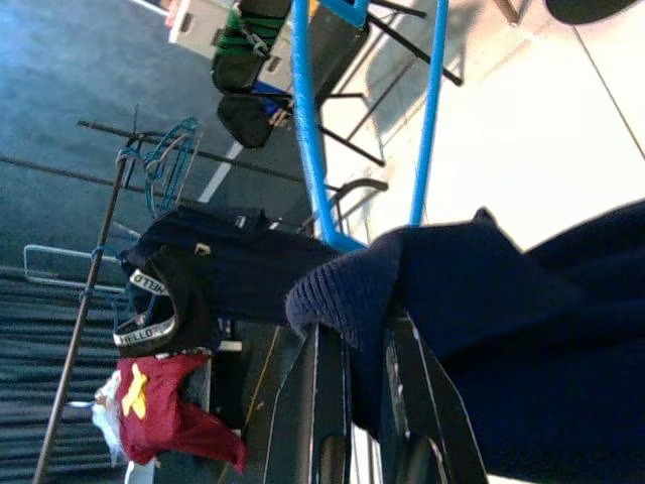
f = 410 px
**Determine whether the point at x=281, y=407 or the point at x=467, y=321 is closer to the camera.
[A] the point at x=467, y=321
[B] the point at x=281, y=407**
B

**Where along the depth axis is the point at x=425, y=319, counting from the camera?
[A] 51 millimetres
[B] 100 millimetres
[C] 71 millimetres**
B

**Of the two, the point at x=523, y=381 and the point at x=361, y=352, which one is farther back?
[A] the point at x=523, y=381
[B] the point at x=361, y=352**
A

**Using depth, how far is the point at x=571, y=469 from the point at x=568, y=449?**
4 millimetres.

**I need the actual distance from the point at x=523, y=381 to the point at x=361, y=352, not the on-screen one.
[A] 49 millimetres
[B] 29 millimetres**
A

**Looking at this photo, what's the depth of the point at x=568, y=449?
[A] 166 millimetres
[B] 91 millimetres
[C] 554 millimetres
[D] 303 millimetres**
B

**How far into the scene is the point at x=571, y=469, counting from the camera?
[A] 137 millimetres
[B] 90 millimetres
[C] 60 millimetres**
B

